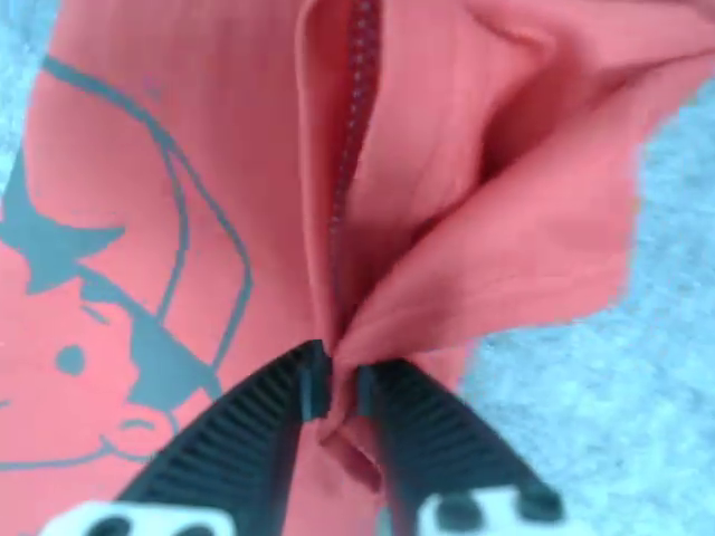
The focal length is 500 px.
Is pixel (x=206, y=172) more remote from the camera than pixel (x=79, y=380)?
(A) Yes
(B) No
(B) No
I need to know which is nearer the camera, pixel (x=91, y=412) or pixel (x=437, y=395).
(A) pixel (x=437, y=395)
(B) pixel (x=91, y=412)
(A) pixel (x=437, y=395)
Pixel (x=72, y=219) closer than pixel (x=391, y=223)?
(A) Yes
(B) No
(B) No
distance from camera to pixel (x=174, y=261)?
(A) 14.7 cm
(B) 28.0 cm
(A) 14.7 cm
